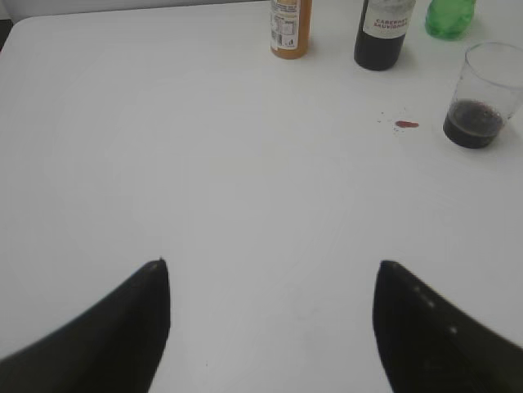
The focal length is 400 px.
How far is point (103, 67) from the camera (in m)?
0.49
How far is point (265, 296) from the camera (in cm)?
32.0
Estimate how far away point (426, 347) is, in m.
0.09
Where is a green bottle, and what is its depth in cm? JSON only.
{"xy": [449, 16], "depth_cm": 53.6}
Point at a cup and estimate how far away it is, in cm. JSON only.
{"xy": [487, 98], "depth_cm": 37.6}
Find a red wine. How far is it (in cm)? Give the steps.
Location: (472, 124)
Endpoints: (449, 109), (493, 139)
Apparent span = √((493 - 449)² + (139 - 109)²) = 53 px
Real span ≈ 5.2 cm
Distance from the camera = focal length × real span / apparent span = 400 × 5.2 / 53 = 39.2 cm
